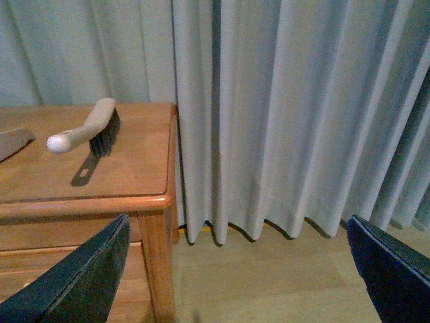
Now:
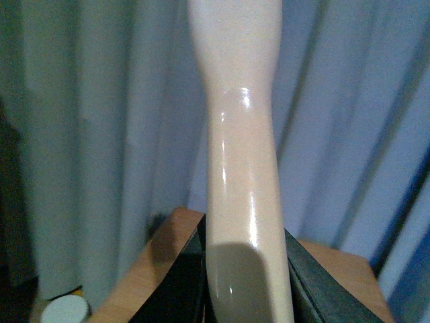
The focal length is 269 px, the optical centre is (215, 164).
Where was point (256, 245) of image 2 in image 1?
moved
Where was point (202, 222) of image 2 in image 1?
on the gripper
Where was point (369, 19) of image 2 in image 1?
out of view
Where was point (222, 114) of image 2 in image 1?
out of view
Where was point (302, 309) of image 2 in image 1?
on the gripper
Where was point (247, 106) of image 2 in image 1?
out of view
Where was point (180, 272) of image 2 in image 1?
on the gripper
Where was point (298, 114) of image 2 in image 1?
out of view
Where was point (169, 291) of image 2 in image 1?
on the gripper
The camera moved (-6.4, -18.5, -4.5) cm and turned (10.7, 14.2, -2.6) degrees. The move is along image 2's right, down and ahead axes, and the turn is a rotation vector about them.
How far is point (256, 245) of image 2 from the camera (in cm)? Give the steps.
Match in image 1: it moved, so can't triangulate
Depth ~ 7.1 cm
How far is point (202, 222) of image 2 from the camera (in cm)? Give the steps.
Match in image 1: it moves with the camera, so can't triangulate
Depth ~ 9.2 cm
